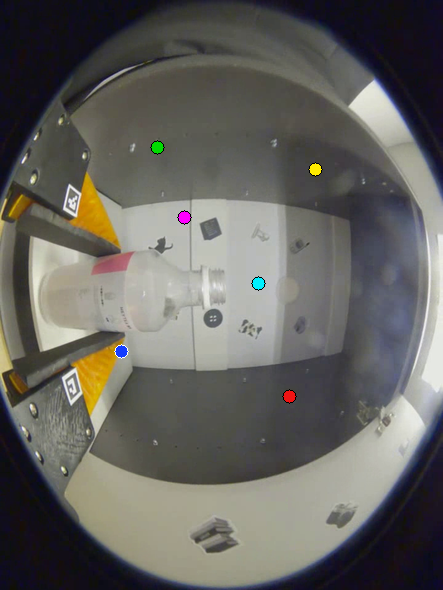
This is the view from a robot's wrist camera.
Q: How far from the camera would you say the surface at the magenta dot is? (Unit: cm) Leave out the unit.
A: 35.7
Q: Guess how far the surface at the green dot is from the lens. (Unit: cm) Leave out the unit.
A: 15.5
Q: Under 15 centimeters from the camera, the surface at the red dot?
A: no
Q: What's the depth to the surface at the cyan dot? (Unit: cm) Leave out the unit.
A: 40.0
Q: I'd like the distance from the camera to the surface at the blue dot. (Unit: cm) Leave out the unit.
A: 34.0
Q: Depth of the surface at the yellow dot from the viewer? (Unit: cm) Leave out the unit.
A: 19.5
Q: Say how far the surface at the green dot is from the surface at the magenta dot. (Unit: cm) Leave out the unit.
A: 20.2
